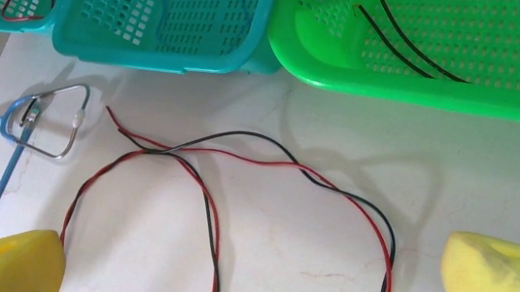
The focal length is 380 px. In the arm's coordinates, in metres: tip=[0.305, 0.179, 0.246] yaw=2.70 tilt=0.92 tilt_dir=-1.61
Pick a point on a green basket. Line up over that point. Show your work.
Green basket: at (327, 41)
Going straight down, the gripper lands at: (389, 253)
Gap right in the image ≈ -0.026 m
Gap up in the image ≈ 0.168 m
Image right, in the arm's axes = (cos(yaw), sin(yaw)) = (cos(2.70), sin(2.70)) = (-0.904, 0.427)
Image up, in the arm's axes = (-sin(yaw), cos(yaw)) = (-0.427, -0.904)
Move = gap right * image right + gap up * image up = -0.026 * (-0.904, 0.427) + 0.168 * (-0.427, -0.904) = (-0.048, -0.163) m
New position = tip + move = (0.305, 0.179) + (-0.048, -0.163) = (0.257, 0.016) m
Length of the move = sqrt((-0.048)^2 + (-0.163)^2) = 0.170 m
Lined up before moving (within 0.02 m)? 0.170 >= 0.02, so no
